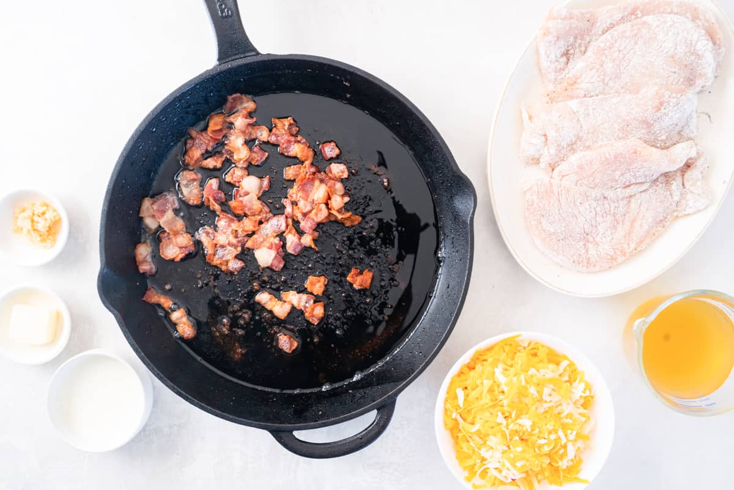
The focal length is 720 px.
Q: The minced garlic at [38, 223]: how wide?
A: 1.7 in
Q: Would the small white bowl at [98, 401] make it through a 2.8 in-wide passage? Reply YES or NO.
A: NO
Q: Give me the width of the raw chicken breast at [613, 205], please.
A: 3.8 in
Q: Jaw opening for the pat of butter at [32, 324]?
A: 1.5 in
